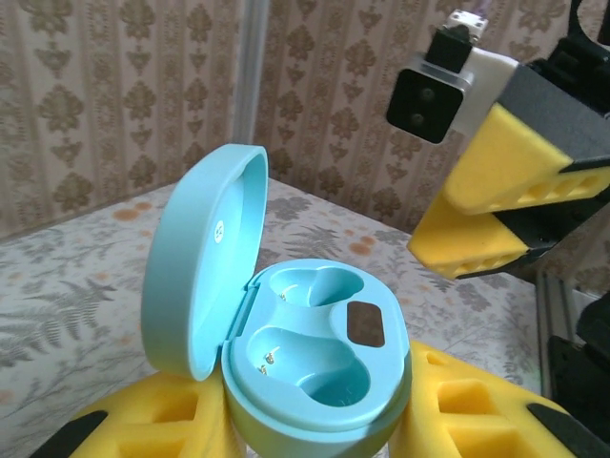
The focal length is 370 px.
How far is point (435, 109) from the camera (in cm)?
21.8
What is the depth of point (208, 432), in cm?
5.7
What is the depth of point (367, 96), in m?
0.767
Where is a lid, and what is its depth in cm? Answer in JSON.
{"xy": [195, 267], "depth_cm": 5.3}
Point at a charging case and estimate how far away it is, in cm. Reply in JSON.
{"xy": [305, 353], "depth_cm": 7.8}
